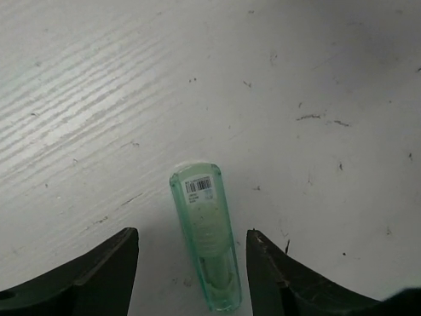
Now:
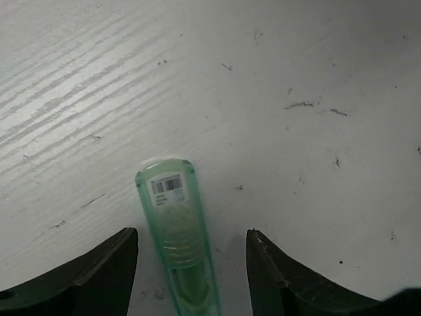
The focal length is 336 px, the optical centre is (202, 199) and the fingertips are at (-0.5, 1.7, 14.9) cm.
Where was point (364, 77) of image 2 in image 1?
[363, 93]
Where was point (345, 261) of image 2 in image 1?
[348, 253]
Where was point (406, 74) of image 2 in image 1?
[399, 90]
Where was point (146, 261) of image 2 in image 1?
[176, 252]
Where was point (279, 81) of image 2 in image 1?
[291, 96]
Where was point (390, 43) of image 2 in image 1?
[385, 64]
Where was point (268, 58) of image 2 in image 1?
[281, 76]
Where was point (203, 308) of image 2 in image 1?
[227, 293]
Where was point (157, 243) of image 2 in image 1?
[188, 235]
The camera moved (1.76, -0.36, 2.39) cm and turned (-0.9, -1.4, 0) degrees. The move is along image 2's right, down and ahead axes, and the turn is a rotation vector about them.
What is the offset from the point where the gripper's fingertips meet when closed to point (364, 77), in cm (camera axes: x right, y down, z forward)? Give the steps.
Same point in image 1: (363, 93)
Lens distortion: small
Without the rotation = (363, 93) rotated by (0.9, 1.4, 0) degrees = (374, 86)
Shift in x = 374 - 364 = 10 px
Pixels from centre = 374 - 202 = 172 px
Depth = (focal length × move right - pixels from centre × move ahead) / shift = (336 × 1.76 - 172 × 2.39) / 10 = (591.36 - 411.08) / 10 = 180.28 / 10 = 18.0 cm
Right of the camera = (x - centre x) × depth / focal length = (364 - 202) × 18.0 / 336 = 8.7 cm
Down from the camera = (y - centre y) × depth / focal length = (77 - 199) × 18.0 / 336 = -6.5 cm
Offset = (right, down, depth) - fingertips = (8.7, -6.5, 18.0) - (-0.5, 1.7, 14.9) = (9.2, -8.2, 3.1) cm
Between the fingers? no
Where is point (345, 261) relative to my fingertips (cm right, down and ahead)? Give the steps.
Same point in image 1: (348, 253)
Lens distortion: small
Without the rotation = (348, 253) rotated by (0.9, 1.4, 0) degrees = (357, 248)
Shift in y = 248 - 261 = -13 px
Pixels from centre = 248 - 199 = 49 px
Depth = (focal length × move down - pixels from centre × move ahead) / shift = (336 × (-0.36) - 49 × 2.39) / (-13) = (-120.96 - 117.11) / (-13) = -238.07 / (-13) = 18.3 cm
Right of the camera = (x - centre x) × depth / focal length = (345 - 202) × 18.3 / 336 = 7.8 cm
Down from the camera = (y - centre y) × depth / focal length = (261 - 199) × 18.3 / 336 = 3.4 cm
Offset = (right, down, depth) - fingertips = (7.8, 3.4, 18.3) - (-0.5, 1.7, 14.9) = (8.3, 1.7, 3.4) cm
Between the fingers? no
